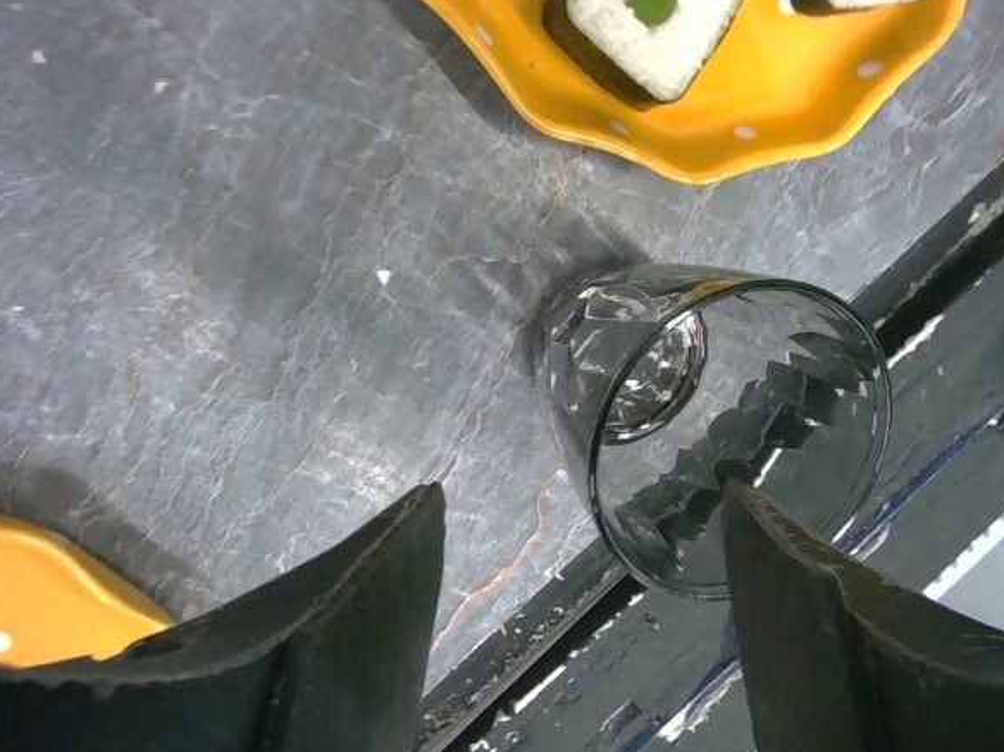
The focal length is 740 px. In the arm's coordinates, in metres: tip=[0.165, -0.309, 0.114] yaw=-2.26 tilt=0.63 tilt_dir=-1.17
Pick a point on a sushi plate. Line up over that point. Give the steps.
Sushi plate: pixel (803, 74)
Spot straight below the gripper: (482, 367)
Gap right in the image: about 0.105 m
Gap up in the image: about 0.091 m
Image right, in the arm's axes = (cos(yaw), sin(yaw)) = (cos(-2.26), sin(-2.26)) = (-0.636, -0.772)
Image up, in the arm's axes = (-sin(yaw), cos(yaw)) = (0.772, -0.636)
Move = gap right * image right + gap up * image up = 0.105 * (-0.636, -0.772) + 0.091 * (0.772, -0.636) = (0.003, -0.139) m
Goal = tip + move = (0.165, -0.309) + (0.003, -0.139) = (0.168, -0.448) m
Length of the move = sqrt(0.003^2 + (-0.139)^2) = 0.139 m
Lined up before the move (within 0.02 m)? 0.139 >= 0.02, so no
